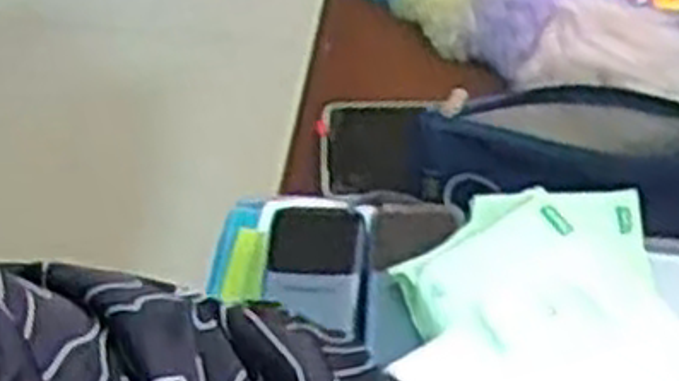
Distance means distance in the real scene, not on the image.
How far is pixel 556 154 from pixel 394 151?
0.12 m

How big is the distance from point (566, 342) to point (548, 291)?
1.03 inches

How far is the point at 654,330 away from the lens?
2.001 feet

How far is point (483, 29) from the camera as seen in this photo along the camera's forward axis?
0.85m

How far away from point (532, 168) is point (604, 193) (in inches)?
1.80

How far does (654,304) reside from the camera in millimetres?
616

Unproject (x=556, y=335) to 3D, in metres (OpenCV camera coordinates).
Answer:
(0.105, 0.070, 0.624)

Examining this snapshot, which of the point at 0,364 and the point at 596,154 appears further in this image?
the point at 596,154

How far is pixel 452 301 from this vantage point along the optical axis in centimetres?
63.9

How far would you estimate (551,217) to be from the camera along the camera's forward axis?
657 millimetres

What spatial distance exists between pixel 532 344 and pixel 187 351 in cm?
35.3

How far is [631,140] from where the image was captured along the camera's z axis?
2.432ft

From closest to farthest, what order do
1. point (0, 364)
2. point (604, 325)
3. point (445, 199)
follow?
point (0, 364), point (604, 325), point (445, 199)

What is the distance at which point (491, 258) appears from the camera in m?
0.64

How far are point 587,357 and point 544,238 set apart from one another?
0.06 meters

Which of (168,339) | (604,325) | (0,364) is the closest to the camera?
(0,364)

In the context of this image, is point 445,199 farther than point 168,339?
Yes

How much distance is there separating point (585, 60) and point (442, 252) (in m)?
0.21

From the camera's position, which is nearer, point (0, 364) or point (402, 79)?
point (0, 364)

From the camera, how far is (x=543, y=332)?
24.58 inches

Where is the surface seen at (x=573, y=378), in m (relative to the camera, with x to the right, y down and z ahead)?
(0.112, 0.089, 0.615)

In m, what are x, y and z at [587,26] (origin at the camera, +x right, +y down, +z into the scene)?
(0.159, -0.105, 0.811)

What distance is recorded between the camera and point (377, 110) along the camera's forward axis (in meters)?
0.86
